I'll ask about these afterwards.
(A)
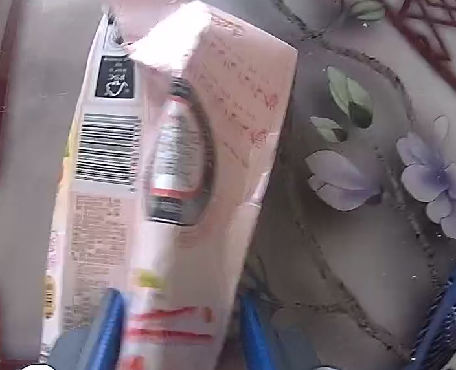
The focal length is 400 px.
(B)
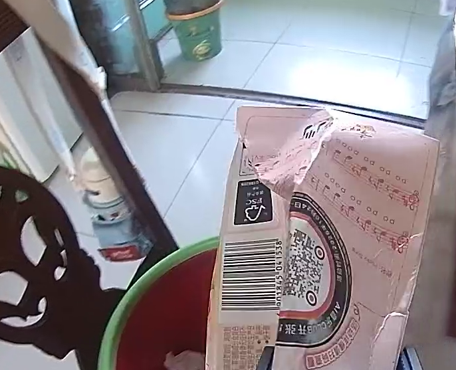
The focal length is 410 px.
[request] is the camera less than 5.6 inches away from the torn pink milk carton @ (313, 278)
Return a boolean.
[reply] True
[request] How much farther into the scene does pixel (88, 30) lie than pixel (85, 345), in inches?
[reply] 47 inches.
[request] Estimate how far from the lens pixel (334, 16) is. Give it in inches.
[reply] 79 inches.
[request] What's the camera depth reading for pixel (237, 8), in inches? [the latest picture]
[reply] 87 inches.
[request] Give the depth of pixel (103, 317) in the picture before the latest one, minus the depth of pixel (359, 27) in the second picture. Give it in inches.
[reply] -71 inches.
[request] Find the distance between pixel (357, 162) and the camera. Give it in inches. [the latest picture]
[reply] 5 inches.
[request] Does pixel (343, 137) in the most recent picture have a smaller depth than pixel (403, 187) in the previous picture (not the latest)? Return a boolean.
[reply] True
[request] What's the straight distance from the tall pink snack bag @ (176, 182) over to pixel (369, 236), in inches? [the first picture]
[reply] 4 inches.
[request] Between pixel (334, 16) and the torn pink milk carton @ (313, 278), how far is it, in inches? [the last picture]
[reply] 86 inches.
